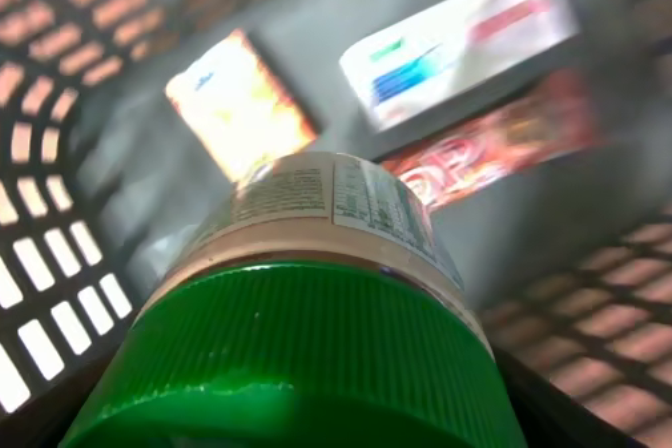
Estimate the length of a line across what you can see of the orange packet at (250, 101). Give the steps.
Actual span ≈ 5.7 cm
Edges: (200, 141), (279, 80)
Span in pixels = √((279 − 200)² + (141 − 80)²) = 100 px
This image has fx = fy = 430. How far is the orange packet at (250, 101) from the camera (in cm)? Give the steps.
Distance from the camera = focal length × actual span ÷ span in pixels = 430 × 5.7 ÷ 100 = 24.5 cm
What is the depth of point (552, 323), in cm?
23.6
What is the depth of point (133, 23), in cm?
21.1
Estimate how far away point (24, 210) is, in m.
0.214
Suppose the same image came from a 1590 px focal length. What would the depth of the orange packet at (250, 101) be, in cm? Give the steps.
Distance from the camera = focal length × actual span ÷ span in pixels = 1590 × 5.7 ÷ 100 = 90.6 cm
